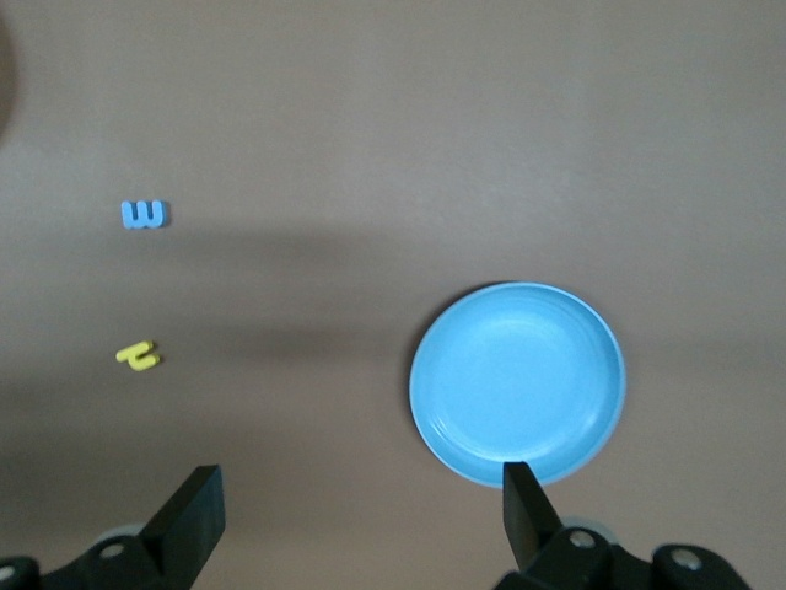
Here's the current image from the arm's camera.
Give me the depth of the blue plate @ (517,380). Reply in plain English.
17.8 inches or so.

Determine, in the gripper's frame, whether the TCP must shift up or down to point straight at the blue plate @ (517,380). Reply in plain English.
Go down.

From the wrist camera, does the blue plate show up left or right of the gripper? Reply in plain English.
My answer: right.

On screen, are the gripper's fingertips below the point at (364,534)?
No.

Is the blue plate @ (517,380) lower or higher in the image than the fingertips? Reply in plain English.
In the image, the blue plate @ (517,380) appears higher than the fingertips.

